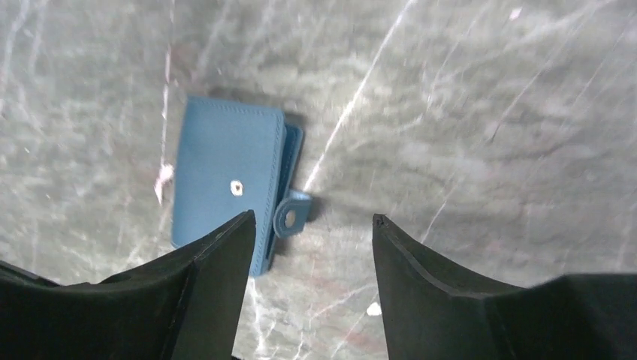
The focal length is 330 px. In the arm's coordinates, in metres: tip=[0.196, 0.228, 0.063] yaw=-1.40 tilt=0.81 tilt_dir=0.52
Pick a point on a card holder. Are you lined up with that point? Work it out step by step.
Card holder: at (240, 144)
Spot straight below the gripper: (346, 198)
Error right in the image ≈ -0.060 m
Error up in the image ≈ 0.034 m
Image right, in the arm's axes = (cos(yaw), sin(yaw)) = (cos(-1.40), sin(-1.40)) = (0.170, -0.985)
Image up, in the arm's axes = (-sin(yaw), cos(yaw)) = (0.985, 0.170)
Move = error right × image right + error up × image up = -0.060 × (0.170, -0.985) + 0.034 × (0.985, 0.170) = (0.023, 0.065) m
Target = tip + move = (0.196, 0.228) + (0.023, 0.065) = (0.219, 0.293) m
Length of the move = √(0.023² + 0.065²) = 0.069 m
Lined up (within 0.02 m)? 0.069 ≥ 0.02, so no
